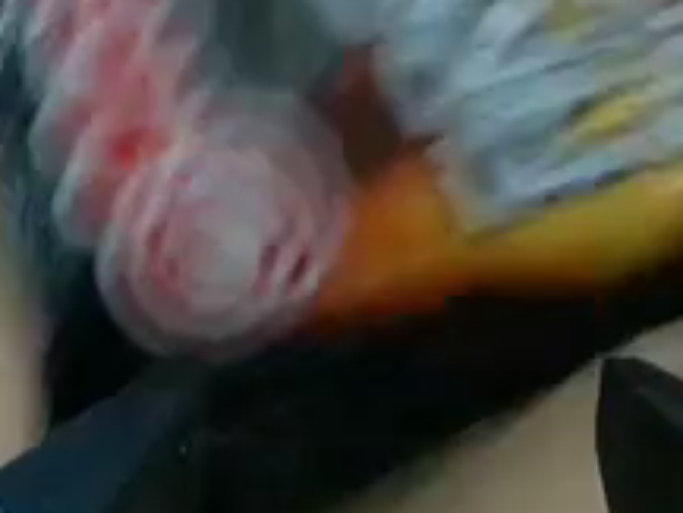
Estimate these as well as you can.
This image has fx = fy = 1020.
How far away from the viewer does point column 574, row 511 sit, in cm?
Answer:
12.6 cm
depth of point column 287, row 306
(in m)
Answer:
0.107 m
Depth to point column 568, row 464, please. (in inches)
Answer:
5.1 in
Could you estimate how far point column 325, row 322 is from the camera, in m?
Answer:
0.107 m
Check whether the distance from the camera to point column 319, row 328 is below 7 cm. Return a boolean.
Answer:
false
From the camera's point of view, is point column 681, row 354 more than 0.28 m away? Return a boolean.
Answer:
false
